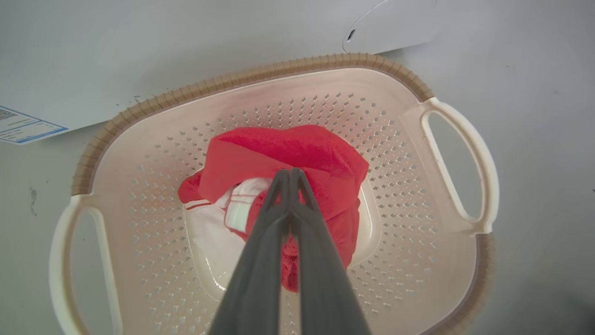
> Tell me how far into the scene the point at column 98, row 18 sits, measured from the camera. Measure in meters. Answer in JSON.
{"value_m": 0.162}
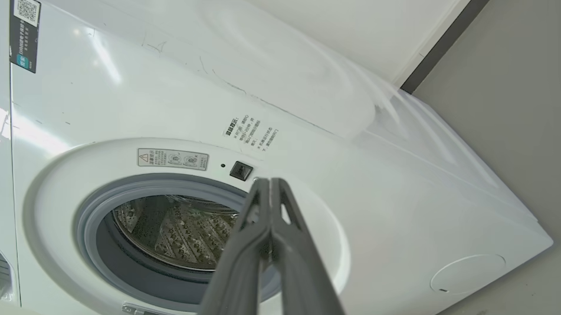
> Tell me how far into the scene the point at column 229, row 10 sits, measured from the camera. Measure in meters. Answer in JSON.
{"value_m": 0.510}
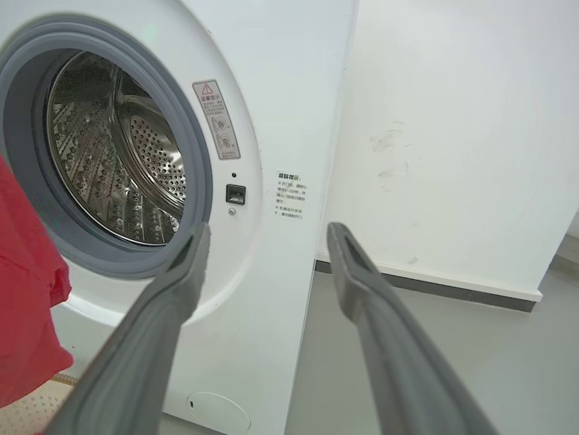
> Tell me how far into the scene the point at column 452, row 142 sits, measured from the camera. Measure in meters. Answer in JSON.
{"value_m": 0.815}
